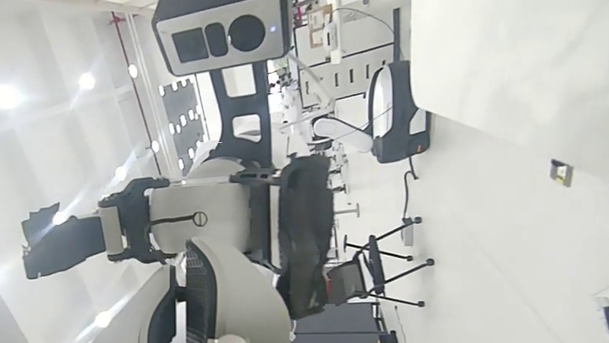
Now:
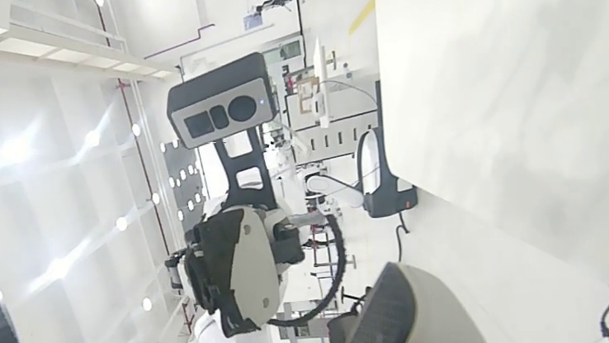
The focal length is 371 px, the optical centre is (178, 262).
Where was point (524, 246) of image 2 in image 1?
[540, 191]
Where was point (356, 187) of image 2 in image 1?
[366, 130]
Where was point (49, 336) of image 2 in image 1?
[52, 288]
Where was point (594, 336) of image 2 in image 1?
[604, 283]
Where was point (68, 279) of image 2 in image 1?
hidden
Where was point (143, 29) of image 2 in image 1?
out of view
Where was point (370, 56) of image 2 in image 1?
out of view
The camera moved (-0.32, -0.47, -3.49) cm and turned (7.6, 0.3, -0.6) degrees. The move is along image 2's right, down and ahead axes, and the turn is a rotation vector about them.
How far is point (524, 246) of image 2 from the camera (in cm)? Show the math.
Match in image 1: (540, 191)
Lens distortion: small
With the camera's turn undone = (540, 191) rotated by (-7.6, -0.3, 0.6) degrees = (531, 245)
Parallax in x = 531 - 524 = 7 px, too small to triangulate
Estimated depth ≈ 150.6 cm
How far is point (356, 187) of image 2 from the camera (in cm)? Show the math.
Match in image 1: (366, 130)
Lens distortion: small
With the camera's turn undone = (366, 130) rotated by (-7.6, -0.3, 0.6) degrees = (358, 185)
Parallax in x = 358 - 356 = 2 px, too small to triangulate
Estimated depth ≈ 309.8 cm
